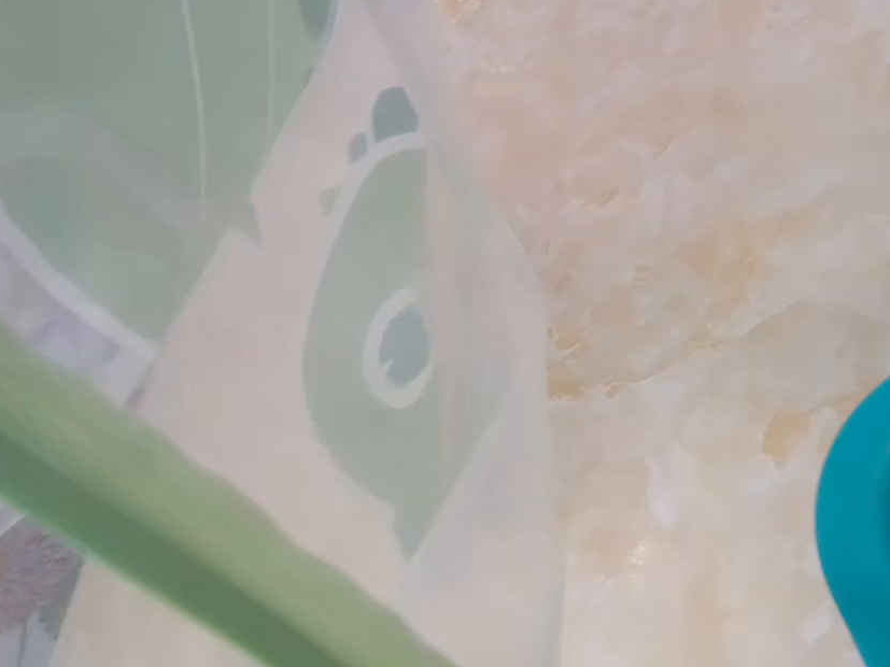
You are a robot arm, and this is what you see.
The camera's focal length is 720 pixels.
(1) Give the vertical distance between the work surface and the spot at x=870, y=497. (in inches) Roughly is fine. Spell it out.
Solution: Four inches
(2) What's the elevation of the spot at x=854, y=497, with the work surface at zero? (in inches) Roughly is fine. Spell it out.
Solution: Four inches
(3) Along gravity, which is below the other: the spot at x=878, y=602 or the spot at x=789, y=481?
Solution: The spot at x=789, y=481
